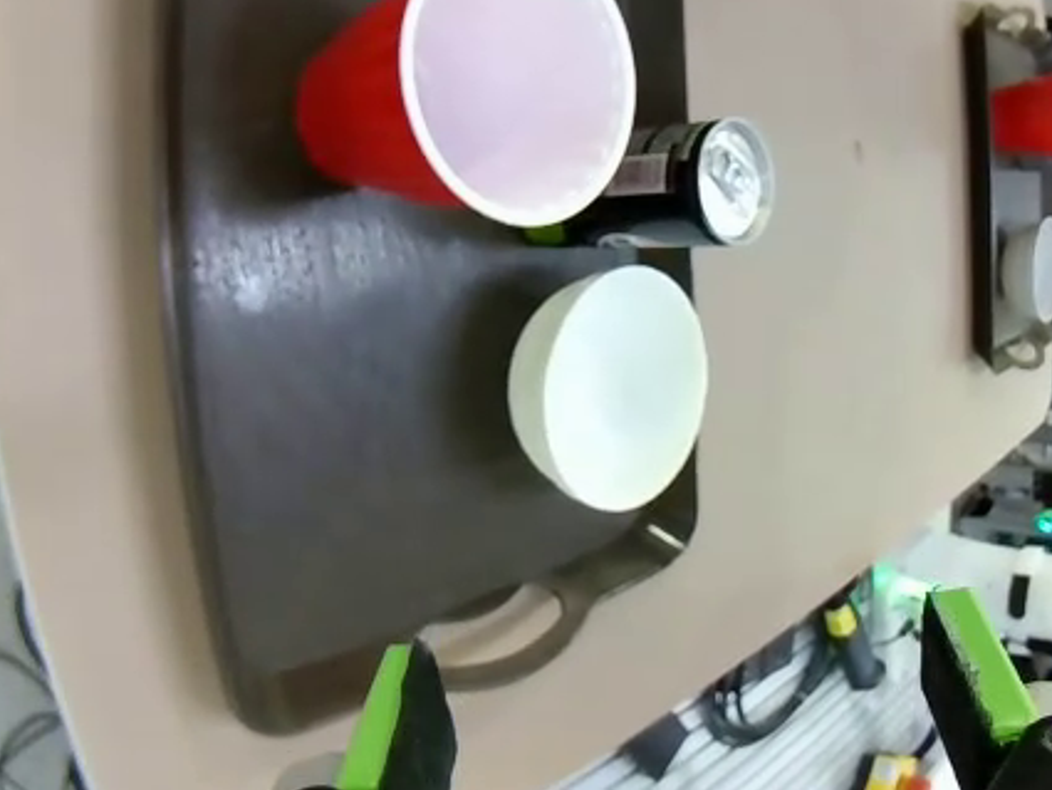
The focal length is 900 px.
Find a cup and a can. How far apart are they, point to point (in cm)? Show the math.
Cup: at (481, 90), depth ~ 34.5 cm
Can: at (696, 182), depth ~ 35.0 cm
Gap across the image ~ 9.2 cm
Depth gap = 35.0 - 34.5 = 0.5 cm
Total distance = sqrt(gap across the image**2 + depth gap**2) = sqrt(9.2**2 + 0.5**2) = 9.2 cm
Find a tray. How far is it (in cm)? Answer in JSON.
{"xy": [372, 503], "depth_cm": 38.7}
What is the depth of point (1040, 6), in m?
1.084
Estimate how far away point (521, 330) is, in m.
0.450
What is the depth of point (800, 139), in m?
0.632
